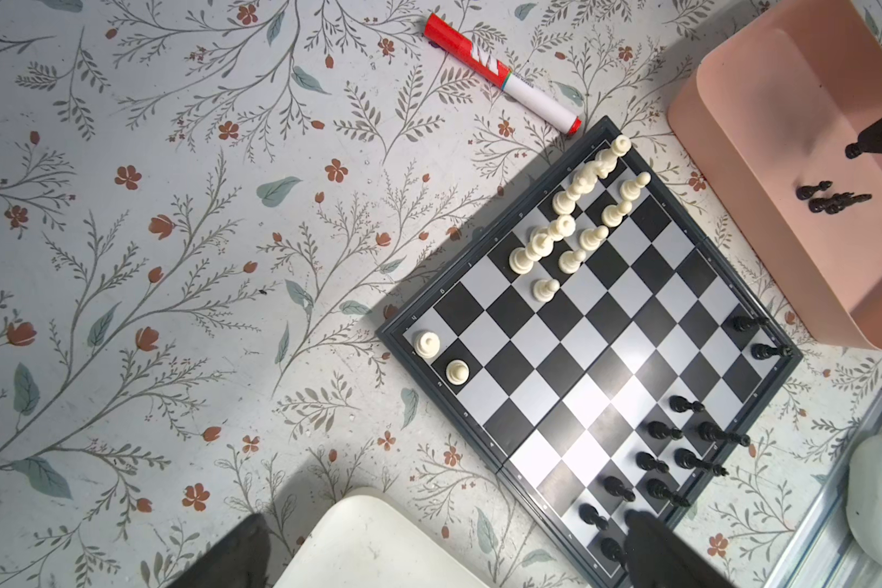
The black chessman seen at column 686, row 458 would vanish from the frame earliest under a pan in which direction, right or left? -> Left.
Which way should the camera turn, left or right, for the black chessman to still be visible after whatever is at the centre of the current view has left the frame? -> Right.
